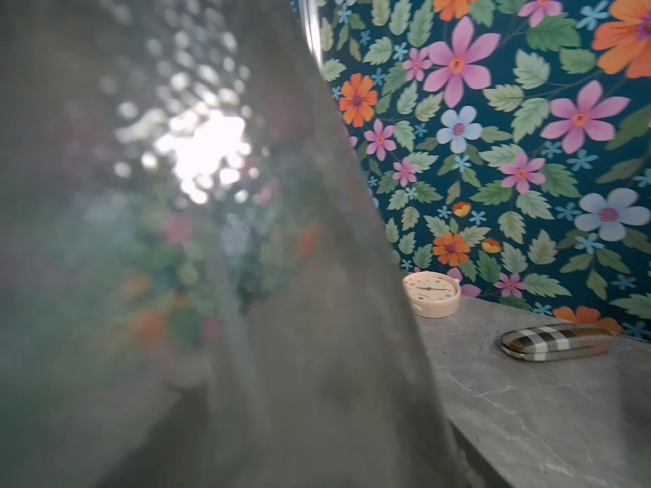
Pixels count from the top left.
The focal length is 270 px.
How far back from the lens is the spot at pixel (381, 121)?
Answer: around 0.678 m
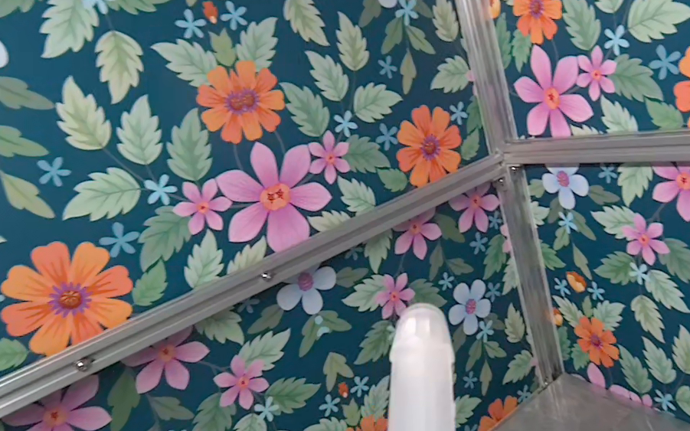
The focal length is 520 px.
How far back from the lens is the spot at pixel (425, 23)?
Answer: around 0.768 m
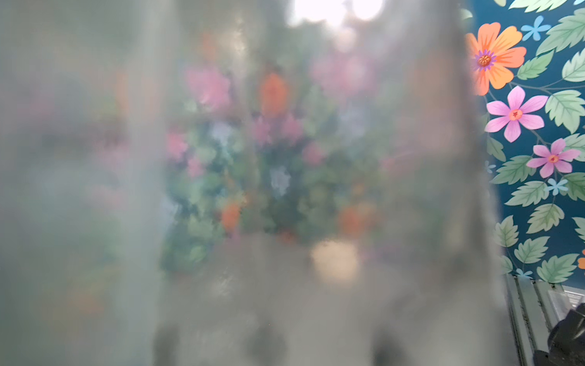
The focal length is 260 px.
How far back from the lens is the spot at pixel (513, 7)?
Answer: around 0.494 m
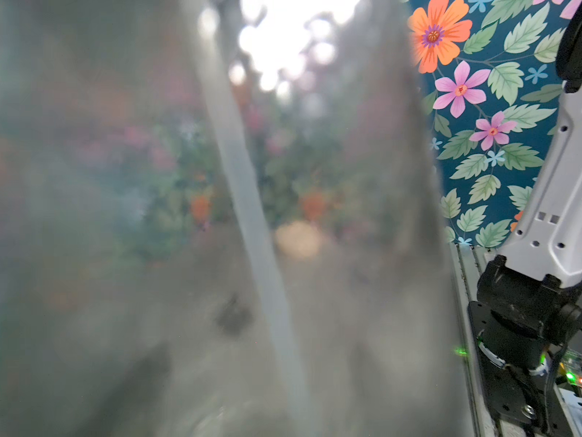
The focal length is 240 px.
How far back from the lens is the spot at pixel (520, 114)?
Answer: around 0.517 m
